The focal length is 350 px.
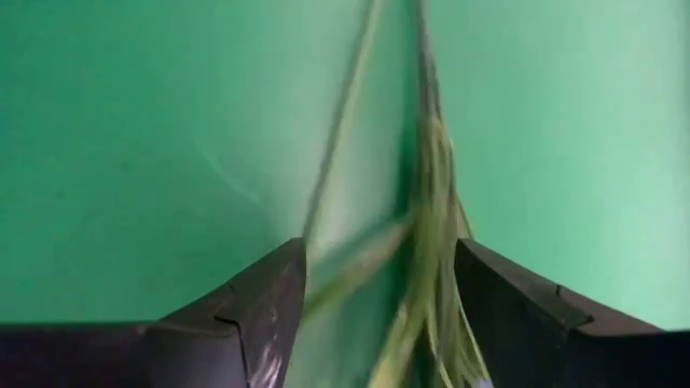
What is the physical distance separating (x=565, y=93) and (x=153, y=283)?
218 mm

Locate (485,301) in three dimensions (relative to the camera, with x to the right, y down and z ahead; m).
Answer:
(0.033, 0.026, 0.084)

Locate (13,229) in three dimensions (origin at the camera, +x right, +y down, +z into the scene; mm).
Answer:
(-117, 11, 119)

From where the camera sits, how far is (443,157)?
16.3 cm

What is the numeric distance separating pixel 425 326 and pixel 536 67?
14.6 centimetres

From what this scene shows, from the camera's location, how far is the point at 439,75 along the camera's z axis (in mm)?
168

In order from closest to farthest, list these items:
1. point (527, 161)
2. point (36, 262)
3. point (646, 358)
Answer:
point (646, 358), point (36, 262), point (527, 161)

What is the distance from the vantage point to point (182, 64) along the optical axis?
0.14 metres

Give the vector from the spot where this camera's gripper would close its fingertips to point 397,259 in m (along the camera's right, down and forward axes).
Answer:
(0.011, 0.009, 0.045)

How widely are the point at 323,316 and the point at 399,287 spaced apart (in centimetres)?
3.6

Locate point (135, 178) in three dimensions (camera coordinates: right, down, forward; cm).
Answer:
(-8.1, -0.7, 13.0)

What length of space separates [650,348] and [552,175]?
0.510 feet

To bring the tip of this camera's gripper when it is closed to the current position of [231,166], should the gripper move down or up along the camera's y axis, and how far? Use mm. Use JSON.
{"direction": "up", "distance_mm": 31}

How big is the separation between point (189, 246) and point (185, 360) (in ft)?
0.33

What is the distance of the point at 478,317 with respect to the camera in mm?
89

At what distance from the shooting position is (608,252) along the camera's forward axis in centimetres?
18.4

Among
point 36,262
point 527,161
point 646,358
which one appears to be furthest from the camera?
point 527,161

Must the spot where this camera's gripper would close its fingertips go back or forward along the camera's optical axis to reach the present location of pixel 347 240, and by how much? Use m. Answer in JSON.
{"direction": "forward", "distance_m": 0.040}

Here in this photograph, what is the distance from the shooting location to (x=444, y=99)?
168 millimetres

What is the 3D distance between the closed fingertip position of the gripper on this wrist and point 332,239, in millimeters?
42

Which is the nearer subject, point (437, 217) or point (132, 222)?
point (132, 222)

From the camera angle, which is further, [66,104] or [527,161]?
[527,161]

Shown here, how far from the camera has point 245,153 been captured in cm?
14.1

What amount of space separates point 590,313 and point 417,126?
0.12 metres

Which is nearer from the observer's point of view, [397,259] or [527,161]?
[397,259]

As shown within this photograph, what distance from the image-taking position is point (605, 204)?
18.7 centimetres

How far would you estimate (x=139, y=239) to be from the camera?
12.9 cm
